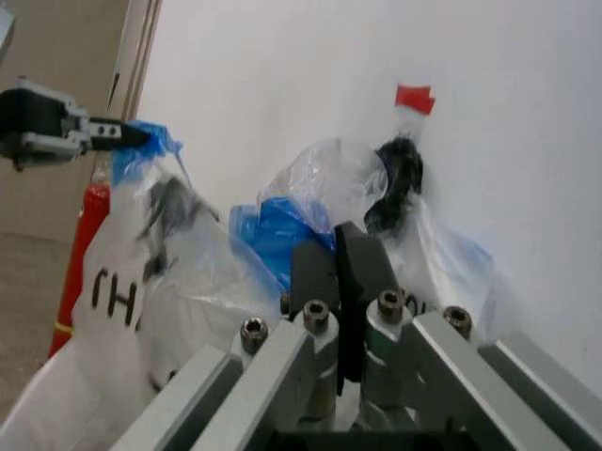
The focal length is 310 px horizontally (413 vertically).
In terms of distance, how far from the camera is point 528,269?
36.1 centimetres

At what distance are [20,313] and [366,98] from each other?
4.298 ft

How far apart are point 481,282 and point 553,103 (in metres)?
0.19

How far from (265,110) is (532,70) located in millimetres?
438

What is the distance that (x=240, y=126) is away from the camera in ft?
2.15

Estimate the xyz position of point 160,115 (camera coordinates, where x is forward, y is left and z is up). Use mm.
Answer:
(831, 378, 232)

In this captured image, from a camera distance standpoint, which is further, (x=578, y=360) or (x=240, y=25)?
(x=240, y=25)

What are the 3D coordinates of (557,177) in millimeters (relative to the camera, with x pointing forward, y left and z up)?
(358, -308, 46)

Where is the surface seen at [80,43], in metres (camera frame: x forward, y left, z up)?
(1.890, 1.367, 0.868)

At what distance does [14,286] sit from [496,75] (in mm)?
1684

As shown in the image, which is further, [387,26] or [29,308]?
[29,308]

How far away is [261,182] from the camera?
606 millimetres

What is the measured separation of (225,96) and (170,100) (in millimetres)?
212

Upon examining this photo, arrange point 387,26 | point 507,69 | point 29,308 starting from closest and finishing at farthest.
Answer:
1. point 507,69
2. point 387,26
3. point 29,308

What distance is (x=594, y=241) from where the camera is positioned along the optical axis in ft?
1.09

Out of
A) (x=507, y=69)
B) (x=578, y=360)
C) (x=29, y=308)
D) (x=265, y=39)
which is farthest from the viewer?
(x=29, y=308)

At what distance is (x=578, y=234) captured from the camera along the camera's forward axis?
341 millimetres

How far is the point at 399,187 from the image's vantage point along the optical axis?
417 millimetres

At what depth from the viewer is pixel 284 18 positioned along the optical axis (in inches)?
24.73

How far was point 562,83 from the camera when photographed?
1.204ft

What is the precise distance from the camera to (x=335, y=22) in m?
0.56

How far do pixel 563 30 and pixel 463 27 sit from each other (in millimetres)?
115

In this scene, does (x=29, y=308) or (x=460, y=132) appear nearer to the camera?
(x=460, y=132)
